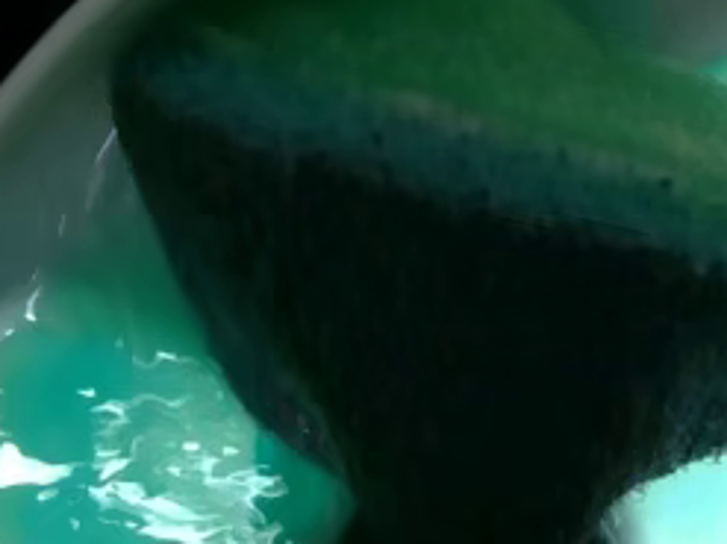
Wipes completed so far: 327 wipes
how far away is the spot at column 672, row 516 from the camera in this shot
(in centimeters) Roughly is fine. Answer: 12
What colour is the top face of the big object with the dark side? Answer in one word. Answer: Green
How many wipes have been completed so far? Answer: So far, 327 wipes have been completed.
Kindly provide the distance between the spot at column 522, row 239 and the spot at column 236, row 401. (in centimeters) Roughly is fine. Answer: 4
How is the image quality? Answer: Blurry, with a strong green tint
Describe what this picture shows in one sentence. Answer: A close-up of a large object with a green top and a very dark side, next to a shiny teal surface with bright white reflections.
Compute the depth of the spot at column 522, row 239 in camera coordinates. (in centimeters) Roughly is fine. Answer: 7
